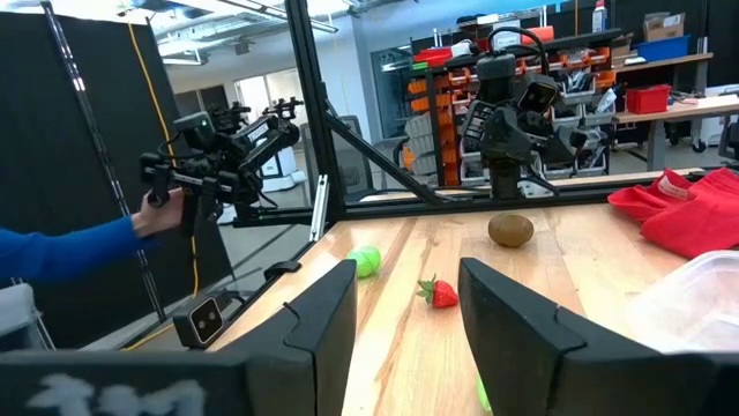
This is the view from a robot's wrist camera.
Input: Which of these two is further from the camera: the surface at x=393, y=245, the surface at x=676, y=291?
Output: The more distant is the surface at x=393, y=245.
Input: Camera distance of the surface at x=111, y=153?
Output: 211.9 cm.
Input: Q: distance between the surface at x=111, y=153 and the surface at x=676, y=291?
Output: Estimated: 254.0 cm.
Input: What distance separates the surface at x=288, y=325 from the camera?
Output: Roughly 6.6 cm.
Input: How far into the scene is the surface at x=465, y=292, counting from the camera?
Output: It's 9.7 cm away.
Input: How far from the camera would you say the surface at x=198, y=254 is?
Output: Approximately 268.2 cm.
